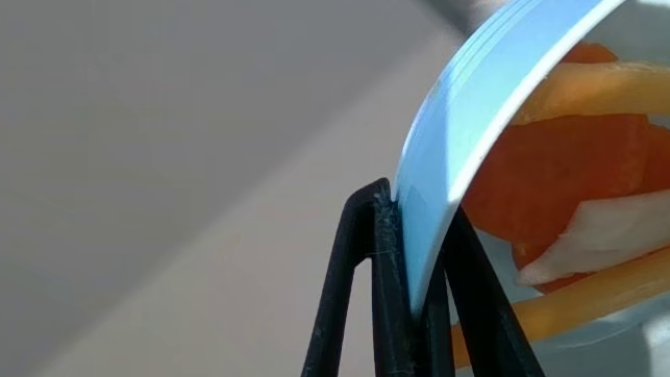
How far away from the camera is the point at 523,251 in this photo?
173 mm

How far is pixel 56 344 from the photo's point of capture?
29.1 cm

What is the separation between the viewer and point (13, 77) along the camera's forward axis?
36.6 cm

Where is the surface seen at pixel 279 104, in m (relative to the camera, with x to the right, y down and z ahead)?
(-0.033, -0.050, 0.417)

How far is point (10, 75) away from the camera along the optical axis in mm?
366

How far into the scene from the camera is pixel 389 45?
488 millimetres

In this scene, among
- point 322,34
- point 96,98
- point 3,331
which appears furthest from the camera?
point 322,34

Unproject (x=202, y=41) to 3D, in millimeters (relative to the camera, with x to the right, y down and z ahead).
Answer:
(-81, -90, 428)

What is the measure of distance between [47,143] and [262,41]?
15.6 cm

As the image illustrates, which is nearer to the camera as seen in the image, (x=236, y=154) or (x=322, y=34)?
(x=236, y=154)

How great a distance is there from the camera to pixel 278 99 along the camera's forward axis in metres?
0.42

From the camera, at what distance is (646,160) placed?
0.17 m

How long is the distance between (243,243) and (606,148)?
22.0 cm

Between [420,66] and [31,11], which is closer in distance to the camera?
[31,11]

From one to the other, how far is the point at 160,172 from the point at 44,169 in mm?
57

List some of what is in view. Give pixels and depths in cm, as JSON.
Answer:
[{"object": "scraps", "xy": [644, 189], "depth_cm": 17.5}]

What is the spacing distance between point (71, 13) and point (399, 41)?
21.9 cm

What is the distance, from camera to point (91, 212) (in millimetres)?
334
